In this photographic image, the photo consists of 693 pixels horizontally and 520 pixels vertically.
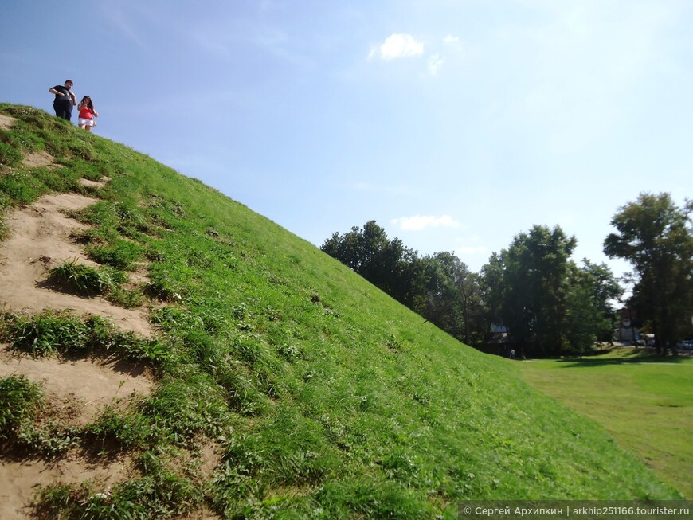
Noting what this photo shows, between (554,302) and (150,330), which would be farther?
(554,302)

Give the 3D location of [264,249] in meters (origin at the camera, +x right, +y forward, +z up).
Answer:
(-3.38, 15.05, 0.43)

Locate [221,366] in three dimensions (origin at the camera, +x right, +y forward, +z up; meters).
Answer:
(-2.24, 6.53, -1.92)

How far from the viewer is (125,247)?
919 cm

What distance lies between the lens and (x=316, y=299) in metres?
13.0

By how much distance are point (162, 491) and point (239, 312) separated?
4800mm

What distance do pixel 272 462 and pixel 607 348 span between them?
93565 mm

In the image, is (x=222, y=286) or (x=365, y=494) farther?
(x=222, y=286)

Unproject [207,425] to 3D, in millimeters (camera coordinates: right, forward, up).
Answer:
(-2025, 5301, -2414)

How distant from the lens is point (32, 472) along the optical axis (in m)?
3.97

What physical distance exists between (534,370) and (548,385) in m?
9.84

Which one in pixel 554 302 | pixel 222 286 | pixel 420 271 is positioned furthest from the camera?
pixel 420 271

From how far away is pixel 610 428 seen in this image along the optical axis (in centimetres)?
1391

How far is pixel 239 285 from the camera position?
10305mm

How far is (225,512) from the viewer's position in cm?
427

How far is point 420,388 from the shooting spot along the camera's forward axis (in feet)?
32.5

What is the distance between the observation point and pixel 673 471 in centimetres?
986

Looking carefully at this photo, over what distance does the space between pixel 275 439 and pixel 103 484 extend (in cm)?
218

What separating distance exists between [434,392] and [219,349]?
20.2 feet

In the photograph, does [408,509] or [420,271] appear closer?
[408,509]

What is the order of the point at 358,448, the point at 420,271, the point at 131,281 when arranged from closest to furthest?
the point at 358,448, the point at 131,281, the point at 420,271

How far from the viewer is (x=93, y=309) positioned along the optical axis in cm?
675

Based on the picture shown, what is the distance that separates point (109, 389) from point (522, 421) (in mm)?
11305
